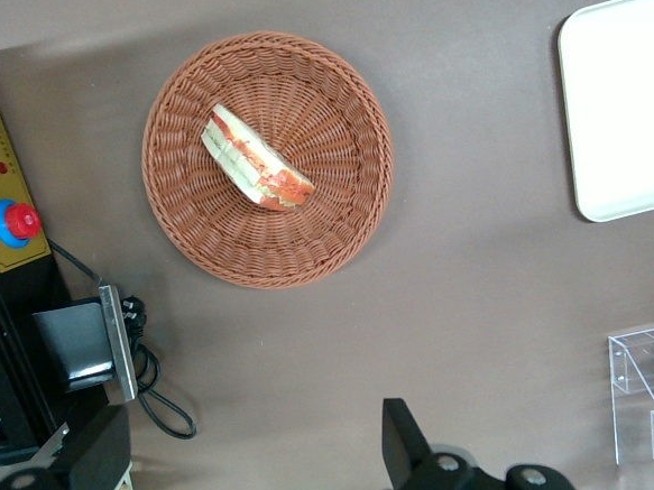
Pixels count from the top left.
Query: the depth at the point at (270,66)? Tell me briefly.
Result: 513 millimeters from the camera.
Query: what is distance between the point at (270,66) and the point at (379,284)
Tell me briefly.
Result: Roughly 310 millimeters in a straight line.
Query: Tell me how far into the scene the point at (108,21) sits, measured from the camera. Answer in a sentence.
Result: Its depth is about 521 millimeters.
